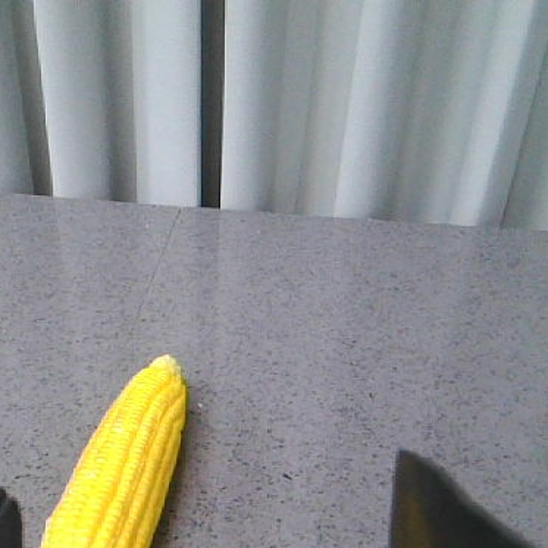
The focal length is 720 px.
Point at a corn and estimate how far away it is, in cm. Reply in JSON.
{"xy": [116, 487], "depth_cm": 35.1}
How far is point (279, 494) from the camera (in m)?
0.411
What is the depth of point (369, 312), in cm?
56.8
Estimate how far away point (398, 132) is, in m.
0.673
